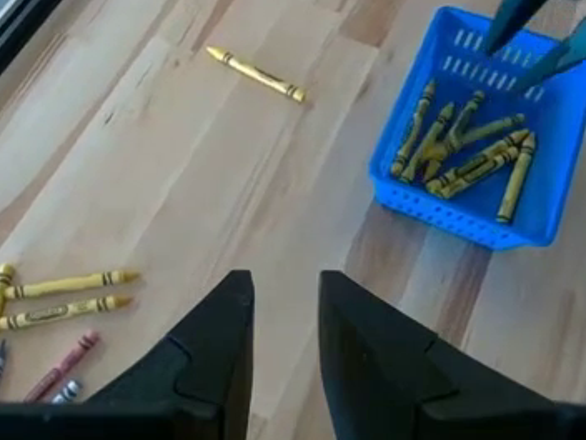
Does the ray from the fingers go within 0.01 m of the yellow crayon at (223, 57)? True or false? False
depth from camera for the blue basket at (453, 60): Around 0.41 m
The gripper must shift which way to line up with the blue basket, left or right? Right
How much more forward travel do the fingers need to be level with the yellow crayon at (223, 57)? Around 0.36 m
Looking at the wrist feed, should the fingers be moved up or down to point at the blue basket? Up
